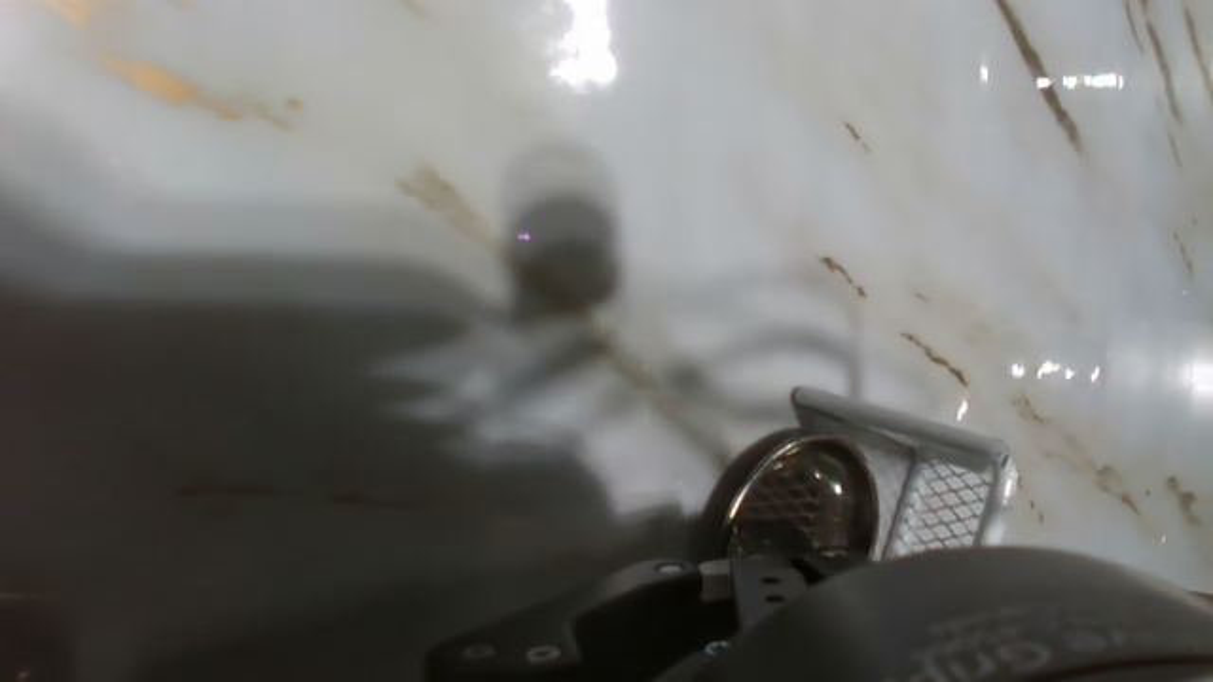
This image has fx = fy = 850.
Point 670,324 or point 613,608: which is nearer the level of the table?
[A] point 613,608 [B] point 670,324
[B] point 670,324
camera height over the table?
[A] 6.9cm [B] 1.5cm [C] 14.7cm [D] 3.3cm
[C] 14.7cm
